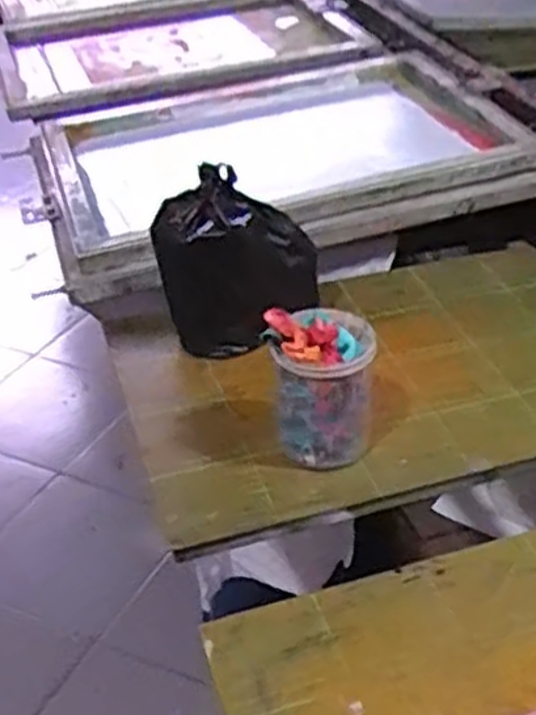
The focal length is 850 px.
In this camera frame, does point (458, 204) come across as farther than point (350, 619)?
Yes

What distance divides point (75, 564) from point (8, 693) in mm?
310

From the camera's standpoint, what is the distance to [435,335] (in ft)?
3.292

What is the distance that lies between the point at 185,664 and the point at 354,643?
126.2 cm

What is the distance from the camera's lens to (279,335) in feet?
2.513

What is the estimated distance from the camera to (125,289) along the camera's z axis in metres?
1.109

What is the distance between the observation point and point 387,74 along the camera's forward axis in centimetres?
143.6

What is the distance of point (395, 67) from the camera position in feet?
4.719

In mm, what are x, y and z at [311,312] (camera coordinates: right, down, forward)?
(41, -40, 802)

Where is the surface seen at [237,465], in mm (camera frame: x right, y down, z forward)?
(-29, 106, 833)

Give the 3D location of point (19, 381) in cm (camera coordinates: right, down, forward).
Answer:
(-69.5, 7.5, 250.3)

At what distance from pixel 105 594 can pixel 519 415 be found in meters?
1.251

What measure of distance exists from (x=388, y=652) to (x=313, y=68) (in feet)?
3.783

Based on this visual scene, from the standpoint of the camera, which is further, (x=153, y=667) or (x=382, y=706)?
(x=153, y=667)

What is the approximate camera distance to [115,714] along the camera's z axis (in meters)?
1.752

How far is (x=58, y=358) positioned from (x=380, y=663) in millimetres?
2144

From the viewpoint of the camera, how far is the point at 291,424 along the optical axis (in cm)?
77.6

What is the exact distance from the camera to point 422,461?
2.613 feet

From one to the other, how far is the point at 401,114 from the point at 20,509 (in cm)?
132.5

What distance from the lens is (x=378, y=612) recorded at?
67.0 cm

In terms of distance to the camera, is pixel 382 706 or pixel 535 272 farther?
pixel 535 272

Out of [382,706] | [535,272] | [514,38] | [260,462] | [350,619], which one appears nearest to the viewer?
[382,706]

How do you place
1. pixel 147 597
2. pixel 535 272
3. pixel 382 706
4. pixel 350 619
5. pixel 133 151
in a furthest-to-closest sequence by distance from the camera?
pixel 147 597 > pixel 133 151 > pixel 535 272 > pixel 350 619 > pixel 382 706
